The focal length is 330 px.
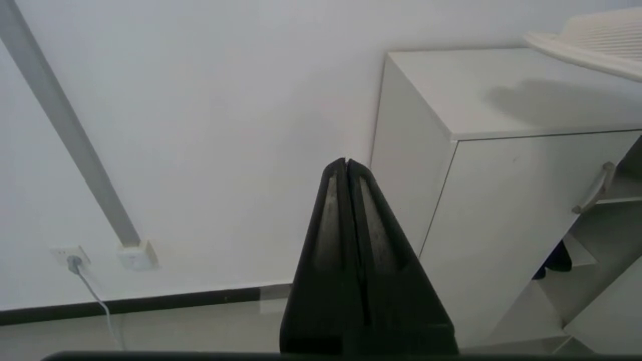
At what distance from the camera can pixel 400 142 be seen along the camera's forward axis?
517mm

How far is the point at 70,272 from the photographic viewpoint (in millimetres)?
839

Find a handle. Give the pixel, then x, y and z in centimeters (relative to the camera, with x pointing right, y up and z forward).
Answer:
(597,188), at (37.9, -0.4, 44.1)

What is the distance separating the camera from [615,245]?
69.3 centimetres

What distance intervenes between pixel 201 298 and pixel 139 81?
26.02 inches

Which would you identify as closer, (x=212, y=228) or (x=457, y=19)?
(x=457, y=19)

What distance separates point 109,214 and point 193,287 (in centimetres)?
34.1

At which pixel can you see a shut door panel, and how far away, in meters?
(503,231), 0.470 meters

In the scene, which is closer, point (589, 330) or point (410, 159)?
point (410, 159)

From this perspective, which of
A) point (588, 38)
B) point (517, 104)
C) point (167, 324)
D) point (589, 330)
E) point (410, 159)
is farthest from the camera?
point (167, 324)

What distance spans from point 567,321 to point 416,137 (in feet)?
2.424

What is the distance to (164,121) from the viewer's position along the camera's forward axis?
59.9 cm

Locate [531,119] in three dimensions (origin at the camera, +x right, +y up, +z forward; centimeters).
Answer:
(24.1, 7.4, 36.9)

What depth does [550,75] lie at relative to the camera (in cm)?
47.1

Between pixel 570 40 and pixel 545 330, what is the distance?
0.821 m

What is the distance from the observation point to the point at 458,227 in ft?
1.441

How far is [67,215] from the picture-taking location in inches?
28.10

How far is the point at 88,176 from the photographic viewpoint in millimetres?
634

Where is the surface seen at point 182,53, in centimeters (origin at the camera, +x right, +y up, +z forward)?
(-22.1, 21.2, 52.7)
